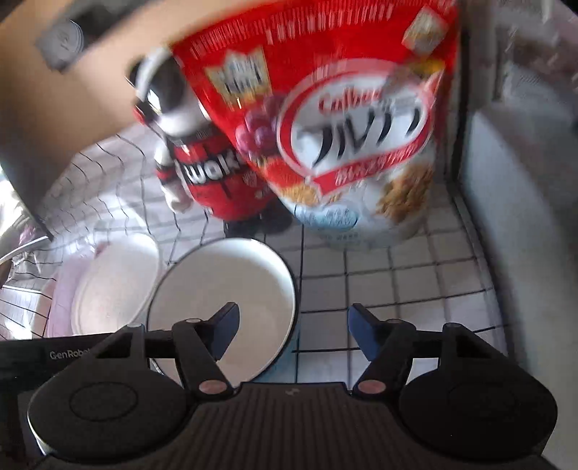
Judge whether the point at (341,186) lies more than 5.3 inches away from the camera.
[A] No [B] Yes
=> [B] Yes
How far is the point at (296,134) from me, looking through this camera?
[A] 7.5 inches [B] 3.4 inches [C] 5.1 inches
=> [A] 7.5 inches
How far off is the point at (188,222) from whoever took this picture?
[A] 7.3 inches [B] 14.5 inches [C] 10.3 inches [D] 5.1 inches
=> [B] 14.5 inches
Which lies at a shorter distance from the camera: the point at (468,51) or the point at (94,126)?
[A] the point at (468,51) [B] the point at (94,126)
=> [A] the point at (468,51)
How far do you reckon the point at (280,130) is from the point at (188,222)?
[A] 9.3 inches [B] 32.8 inches [C] 17.5 inches
=> [A] 9.3 inches
how far away is the point at (280,130) from the camera in this shot
[A] 7.4 inches [B] 14.6 inches
=> [A] 7.4 inches
Say the depth of the point at (180,238).
[A] 14.4 inches [B] 41.9 inches [C] 24.6 inches
=> [A] 14.4 inches
Measure the straight-line distance from the point at (468,51) to the point at (341,186).
[A] 6.8 inches [B] 14.9 inches [C] 71.7 inches [D] 32.6 inches
=> [A] 6.8 inches
